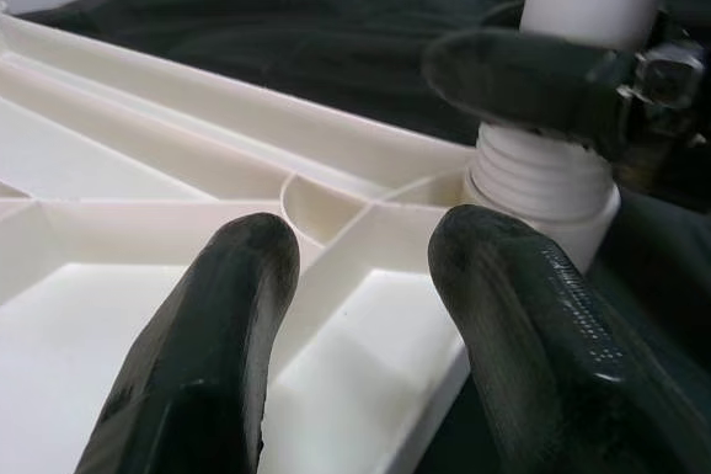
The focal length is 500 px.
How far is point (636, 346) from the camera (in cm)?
5.9
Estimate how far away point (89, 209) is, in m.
0.185
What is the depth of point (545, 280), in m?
0.067
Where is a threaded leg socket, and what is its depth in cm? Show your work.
Location: (539, 182)
Opposite edges: (475, 151), (610, 223)
Apparent size = √((610 - 475)² + (223 - 151)²) = 153 px
Real size ≈ 4.9 cm
Depth = focal length × real size / apparent size = 500 × 4.9 / 153 = 16.0 cm
